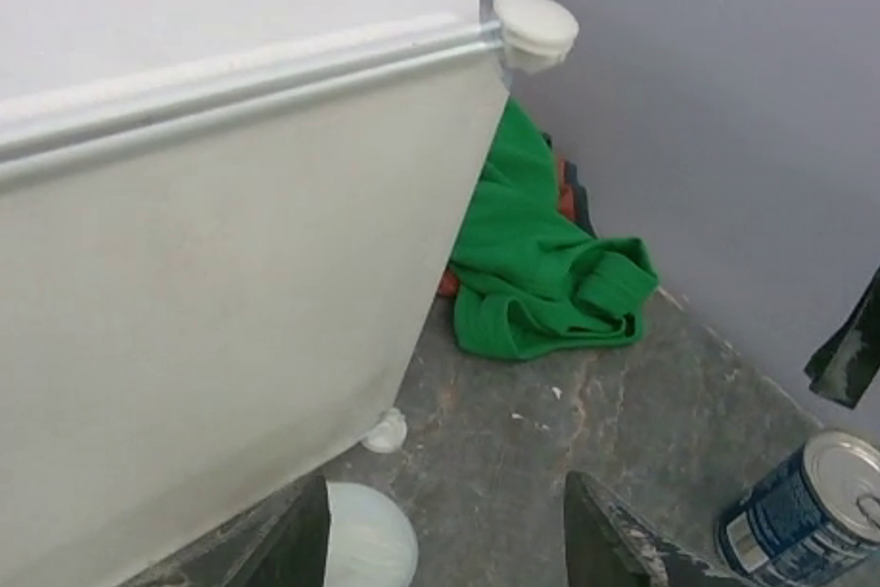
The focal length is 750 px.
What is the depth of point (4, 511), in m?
0.29
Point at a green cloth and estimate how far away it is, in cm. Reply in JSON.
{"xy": [547, 286], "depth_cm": 59.3}
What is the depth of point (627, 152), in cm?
72.5
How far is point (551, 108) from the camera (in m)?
0.76
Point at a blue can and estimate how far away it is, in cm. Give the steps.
Position in the image: (836, 501)
Opposite edges: (775, 468), (854, 564)
Size in the image = sqrt((854 - 775)^2 + (564 - 468)^2) = 124 px
True size: about 7.7 cm
Depth = focal length * true size / size in the image = 750 * 7.7 / 124 = 46.6 cm
